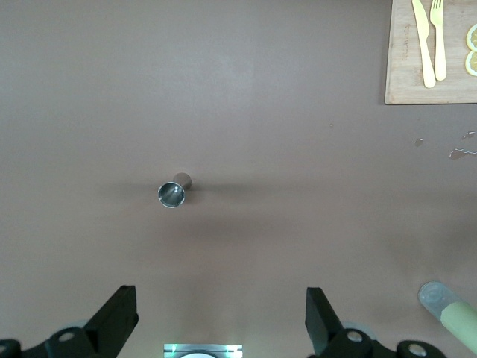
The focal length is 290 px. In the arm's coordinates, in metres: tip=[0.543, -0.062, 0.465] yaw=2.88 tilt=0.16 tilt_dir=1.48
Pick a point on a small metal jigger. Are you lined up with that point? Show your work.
Small metal jigger: at (173, 192)
Going straight down, the gripper lands at: (230, 157)
Gap right in the image ≈ -0.104 m
Gap up in the image ≈ -0.048 m
Image right, in the arm's axes = (cos(yaw), sin(yaw)) = (cos(2.88), sin(2.88)) = (-0.966, 0.259)
Image up, in the arm's axes = (-sin(yaw), cos(yaw)) = (-0.259, -0.966)
Move = gap right * image right + gap up * image up = -0.104 * (-0.966, 0.259) + (-0.048) * (-0.259, -0.966) = (0.113, 0.019) m
New position = tip + move = (0.543, -0.062) + (0.113, 0.019) = (0.656, -0.043) m
Distance to move = sqrt(0.113^2 + 0.019^2) = 0.115 m
Lined up (within 0.02 m)? 0.115 >= 0.02, so no
